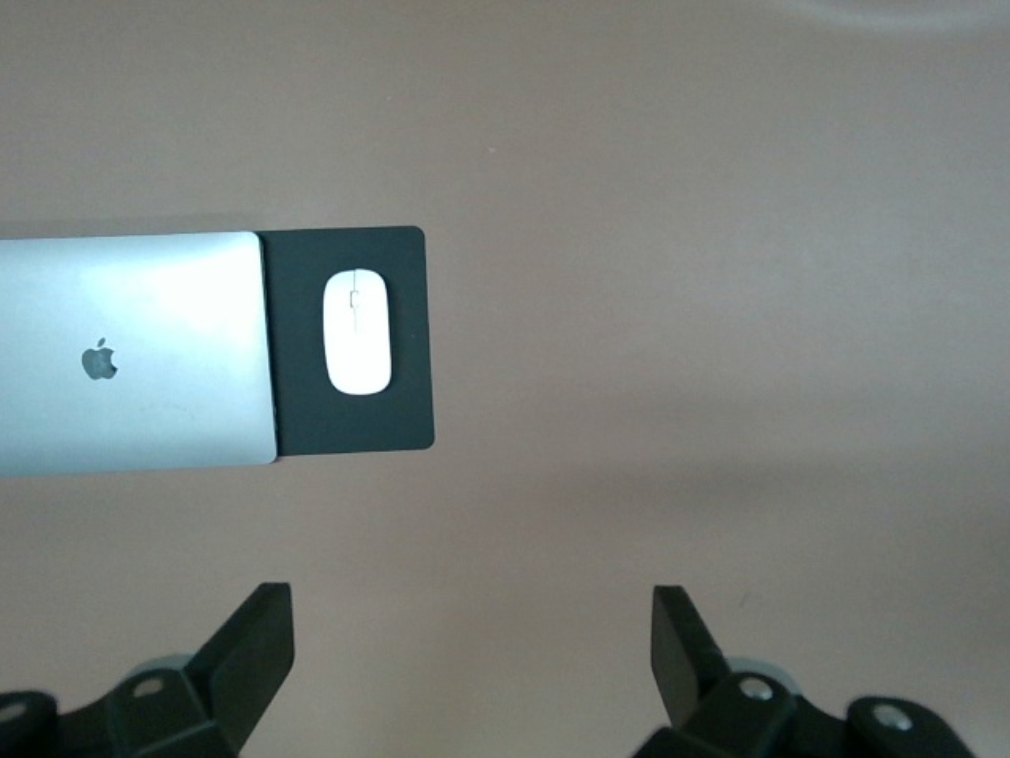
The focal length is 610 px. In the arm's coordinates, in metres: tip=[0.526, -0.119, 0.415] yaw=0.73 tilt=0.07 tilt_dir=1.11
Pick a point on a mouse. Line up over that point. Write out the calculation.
Mouse: pixel (355, 299)
Spot straight below the gripper: (471, 424)
Error right in the image ≈ -0.101 m
Error up in the image ≈ 0.119 m
Image right, in the arm's axes = (cos(yaw), sin(yaw)) = (cos(0.73), sin(0.73)) = (0.745, 0.667)
Image up, in the arm's axes = (-sin(yaw), cos(yaw)) = (-0.667, 0.745)
Move = error right × image right + error up × image up = -0.101 × (0.745, 0.667) + 0.119 × (-0.667, 0.745) = (-0.155, 0.021) m
New position = tip + move = (0.526, -0.119) + (-0.155, 0.021) = (0.371, -0.098) m
Length of the move = √((-0.155)² + 0.021²) = 0.156 m
Lined up to begin with (within 0.02 m)? 0.156 ≥ 0.02, so no
